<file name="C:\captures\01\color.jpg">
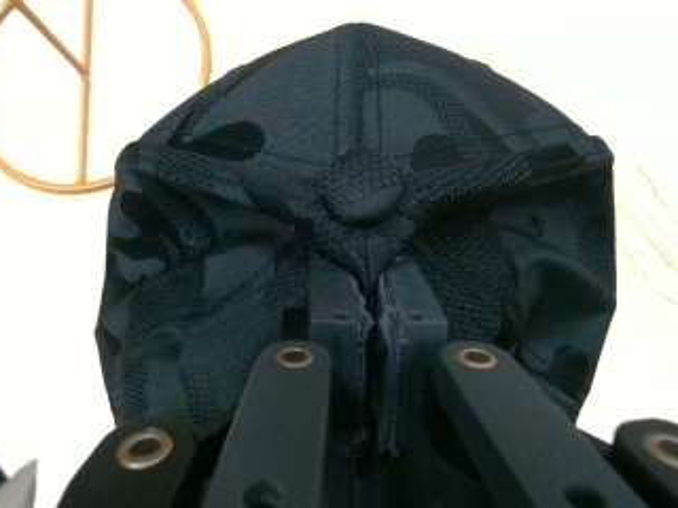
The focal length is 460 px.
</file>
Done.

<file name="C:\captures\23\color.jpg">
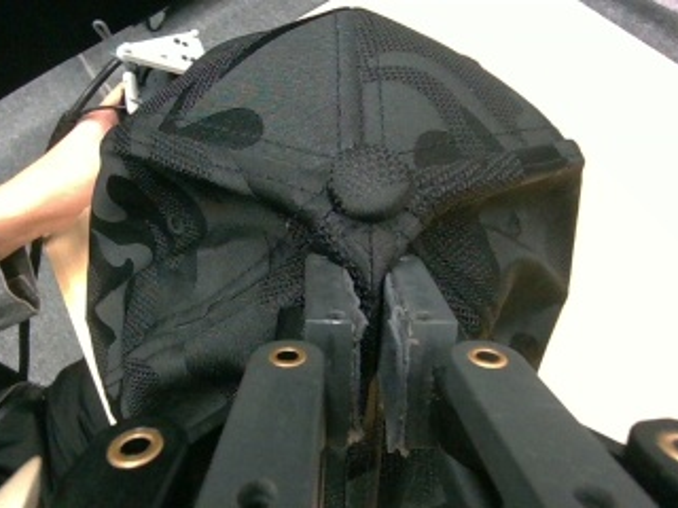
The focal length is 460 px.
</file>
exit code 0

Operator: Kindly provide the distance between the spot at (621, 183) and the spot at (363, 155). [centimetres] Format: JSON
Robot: {"estimate_cm": 39.3}
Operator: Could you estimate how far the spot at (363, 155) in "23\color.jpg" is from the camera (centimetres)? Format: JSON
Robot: {"estimate_cm": 10.0}
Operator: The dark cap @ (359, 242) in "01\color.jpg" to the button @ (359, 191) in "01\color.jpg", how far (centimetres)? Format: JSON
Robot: {"estimate_cm": 1.0}
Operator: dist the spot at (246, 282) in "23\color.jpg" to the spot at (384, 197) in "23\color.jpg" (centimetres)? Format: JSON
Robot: {"estimate_cm": 3.7}
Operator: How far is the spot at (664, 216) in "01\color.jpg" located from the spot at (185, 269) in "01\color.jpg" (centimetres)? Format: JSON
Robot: {"estimate_cm": 25.4}
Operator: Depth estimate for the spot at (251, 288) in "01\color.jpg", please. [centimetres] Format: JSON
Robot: {"estimate_cm": 10.3}
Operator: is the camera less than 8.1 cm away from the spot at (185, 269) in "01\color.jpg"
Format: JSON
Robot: {"estimate": false}
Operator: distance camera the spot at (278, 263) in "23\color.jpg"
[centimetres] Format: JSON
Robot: {"estimate_cm": 10.2}
